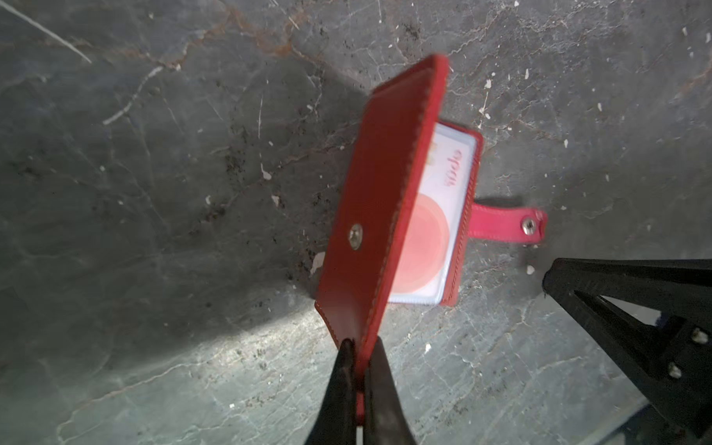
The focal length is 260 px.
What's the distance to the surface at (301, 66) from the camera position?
13.3 cm
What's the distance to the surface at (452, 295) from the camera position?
16.2 cm
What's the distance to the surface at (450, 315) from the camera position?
17.5 cm
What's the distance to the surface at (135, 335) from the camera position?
12.1 cm
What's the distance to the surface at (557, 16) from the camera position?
18.6 cm
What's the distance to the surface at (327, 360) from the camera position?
14.9 cm
